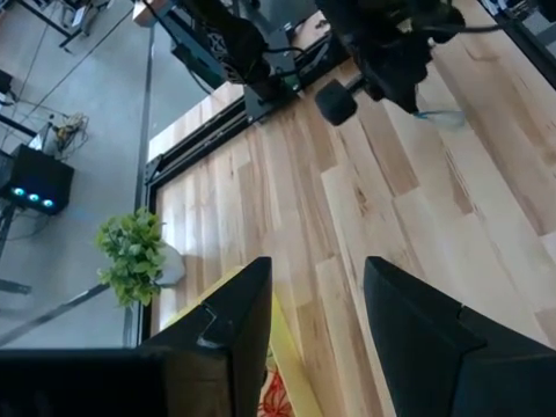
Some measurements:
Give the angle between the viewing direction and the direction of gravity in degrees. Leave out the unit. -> 45
